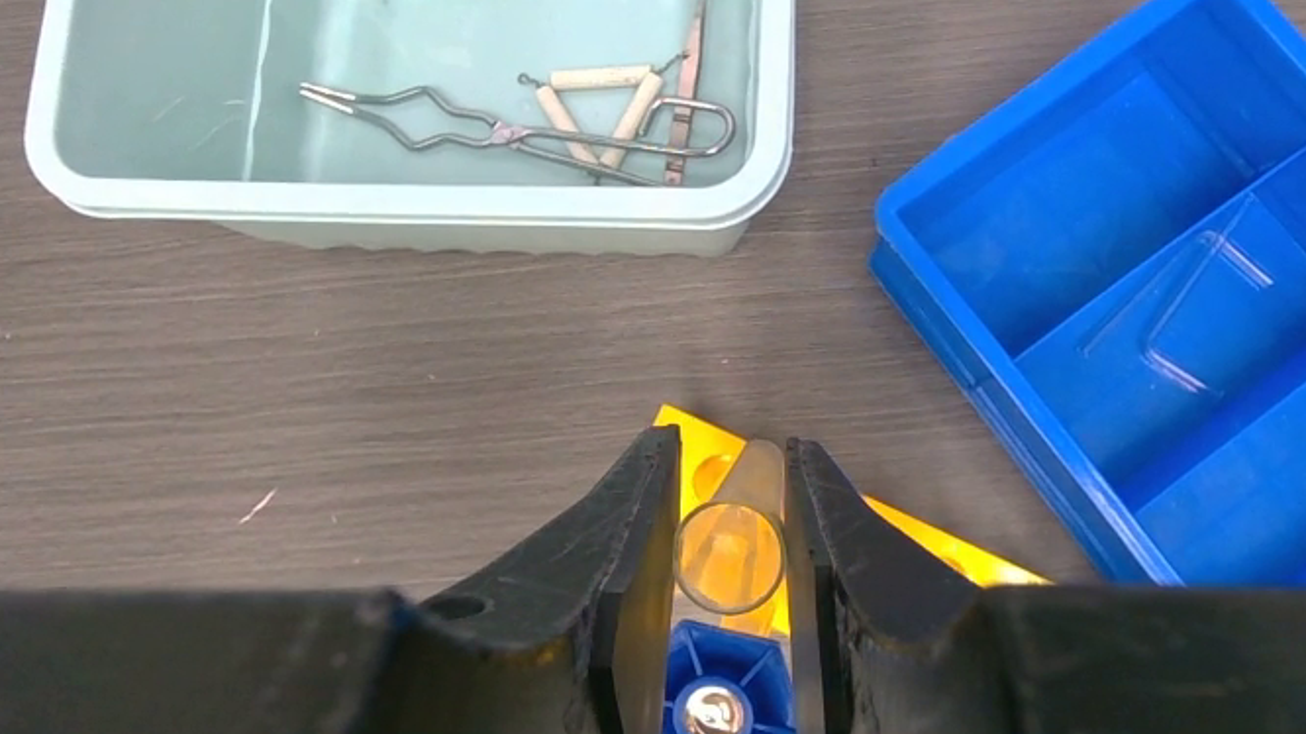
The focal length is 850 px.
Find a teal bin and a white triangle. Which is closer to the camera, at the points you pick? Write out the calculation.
Teal bin: at (399, 209), depth ≈ 30.8 cm
White triangle: at (601, 106), depth ≈ 46.4 cm
Compare the depths: 30.8 < 46.4
Closer: teal bin
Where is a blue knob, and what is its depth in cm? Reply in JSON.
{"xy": [722, 719], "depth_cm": 24.7}
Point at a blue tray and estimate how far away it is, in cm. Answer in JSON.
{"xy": [1283, 159], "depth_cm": 40.6}
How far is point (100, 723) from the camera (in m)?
0.031
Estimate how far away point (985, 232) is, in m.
0.445
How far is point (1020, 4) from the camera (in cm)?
46.7
